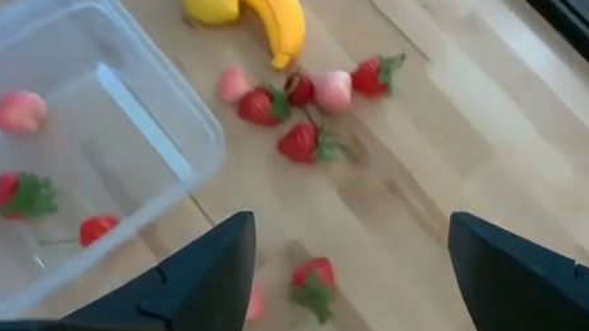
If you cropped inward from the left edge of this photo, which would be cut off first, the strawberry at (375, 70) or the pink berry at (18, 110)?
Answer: the pink berry
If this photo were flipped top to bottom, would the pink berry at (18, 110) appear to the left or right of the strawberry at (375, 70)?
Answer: left
